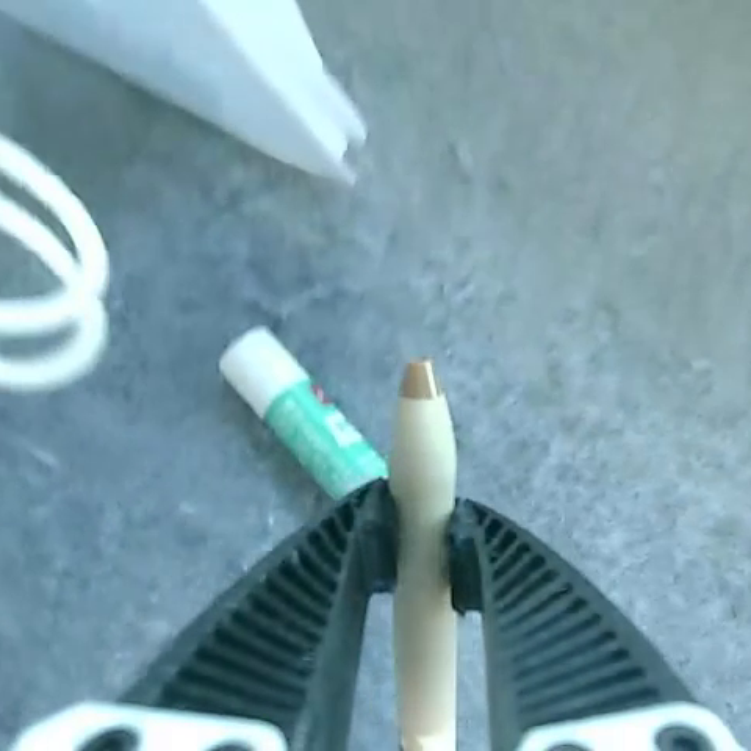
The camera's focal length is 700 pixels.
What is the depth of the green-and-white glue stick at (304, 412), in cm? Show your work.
Physical size ≈ 1.9 cm
Endpoints: (278, 436), (324, 396)
Apparent size = √((324 - 278)² + (436 - 396)²) = 61 px
Depth = focal length × physical size / apparent size = 700 × 1.9 / 61 = 21.8 cm
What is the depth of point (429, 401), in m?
0.120
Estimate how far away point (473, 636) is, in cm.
21.2
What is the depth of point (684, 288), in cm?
28.4
